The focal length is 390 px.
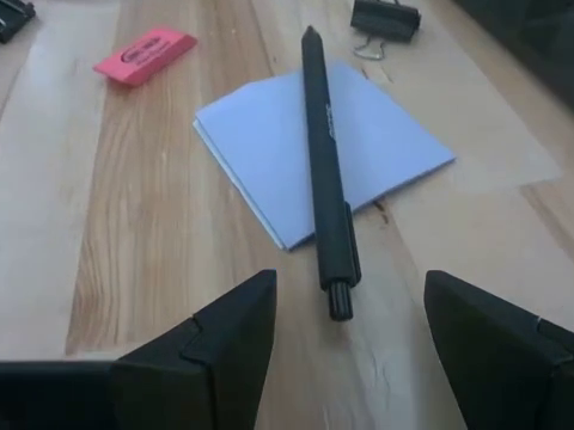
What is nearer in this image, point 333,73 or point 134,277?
point 134,277

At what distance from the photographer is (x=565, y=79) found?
16.1 cm

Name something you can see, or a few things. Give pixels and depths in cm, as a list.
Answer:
- black pen [328, 167]: 12.9 cm

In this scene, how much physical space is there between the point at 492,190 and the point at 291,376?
3.78 inches

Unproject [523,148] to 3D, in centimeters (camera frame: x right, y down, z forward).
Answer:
(9.4, -2.6, 14.8)

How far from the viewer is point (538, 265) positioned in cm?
11.8

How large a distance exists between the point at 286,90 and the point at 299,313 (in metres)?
0.098

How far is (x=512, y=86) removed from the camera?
0.561 feet

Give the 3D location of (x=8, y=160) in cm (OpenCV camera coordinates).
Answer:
(-11.1, -2.2, 16.2)

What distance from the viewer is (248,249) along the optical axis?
13.1 cm

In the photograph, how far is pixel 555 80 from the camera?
0.165 meters

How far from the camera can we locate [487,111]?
0.162 meters

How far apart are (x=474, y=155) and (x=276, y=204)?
0.080 m

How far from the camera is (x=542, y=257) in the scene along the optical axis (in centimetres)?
12.0

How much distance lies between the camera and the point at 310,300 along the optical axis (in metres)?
0.118

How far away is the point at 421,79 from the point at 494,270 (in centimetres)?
10.1

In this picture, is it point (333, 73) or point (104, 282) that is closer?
point (104, 282)

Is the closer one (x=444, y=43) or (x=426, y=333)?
(x=426, y=333)
